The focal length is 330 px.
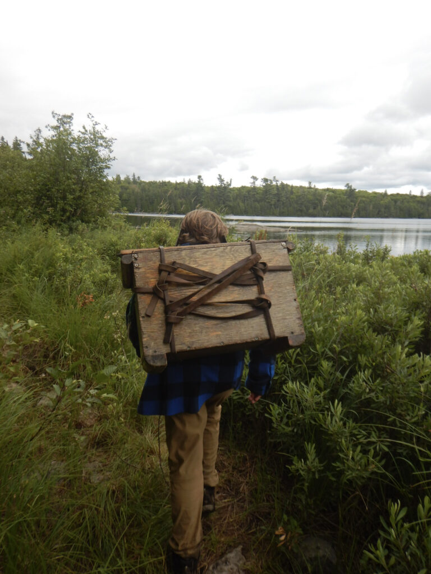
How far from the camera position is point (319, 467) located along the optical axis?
1888 millimetres

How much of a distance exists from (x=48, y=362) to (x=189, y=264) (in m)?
2.27

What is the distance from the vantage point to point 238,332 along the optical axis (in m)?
1.49

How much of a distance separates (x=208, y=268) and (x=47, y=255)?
4220 mm

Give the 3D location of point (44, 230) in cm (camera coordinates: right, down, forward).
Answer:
(-498, -166, 957)

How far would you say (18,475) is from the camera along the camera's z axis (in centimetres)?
164

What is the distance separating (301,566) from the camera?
1736mm

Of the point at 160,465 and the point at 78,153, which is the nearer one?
the point at 160,465

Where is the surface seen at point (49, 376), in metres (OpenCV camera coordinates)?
(-1.48, 0.80, 2.94)

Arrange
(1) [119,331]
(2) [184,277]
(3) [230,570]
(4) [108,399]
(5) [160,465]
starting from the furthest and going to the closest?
1. (1) [119,331]
2. (4) [108,399]
3. (5) [160,465]
4. (3) [230,570]
5. (2) [184,277]

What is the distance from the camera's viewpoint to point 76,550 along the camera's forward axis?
1.66m

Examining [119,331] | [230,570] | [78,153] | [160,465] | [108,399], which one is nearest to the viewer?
[230,570]

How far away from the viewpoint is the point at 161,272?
144cm

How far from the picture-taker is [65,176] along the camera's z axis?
10.9 meters

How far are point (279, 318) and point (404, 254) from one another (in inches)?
222

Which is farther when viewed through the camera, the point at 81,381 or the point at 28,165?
the point at 28,165

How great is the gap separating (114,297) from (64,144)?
9120 millimetres

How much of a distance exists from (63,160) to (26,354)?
9979mm

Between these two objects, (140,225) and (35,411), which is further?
(140,225)

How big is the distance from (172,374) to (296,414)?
38.7 inches

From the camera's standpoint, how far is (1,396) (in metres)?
2.22

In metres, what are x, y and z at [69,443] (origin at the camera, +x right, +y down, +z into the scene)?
(-0.96, 1.03, 2.17)

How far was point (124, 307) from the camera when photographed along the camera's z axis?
14.3 ft
